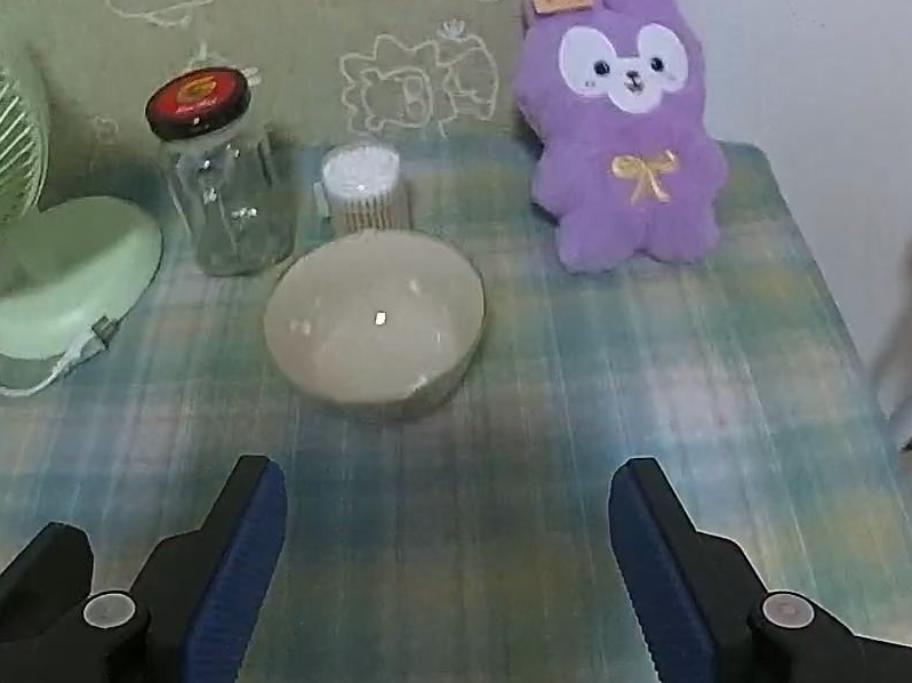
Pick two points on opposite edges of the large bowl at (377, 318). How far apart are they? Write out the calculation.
Real size ≈ 11.2 cm
Edge pixels: (334, 405), (416, 233)
Size in pixels = sqrt((416 - 334)^2 + (405 - 233)^2) = 191 px
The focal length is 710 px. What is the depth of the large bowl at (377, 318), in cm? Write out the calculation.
Distance = focal length * real size / size in pixels = 710 * 11.2 / 191 = 41.6 cm
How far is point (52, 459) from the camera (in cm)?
40.5
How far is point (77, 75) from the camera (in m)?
0.517
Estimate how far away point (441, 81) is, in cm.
54.6
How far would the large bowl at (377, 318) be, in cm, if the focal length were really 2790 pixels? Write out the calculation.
Distance = focal length * real size / size in pixels = 2790 * 11.2 / 191 = 163.6 cm
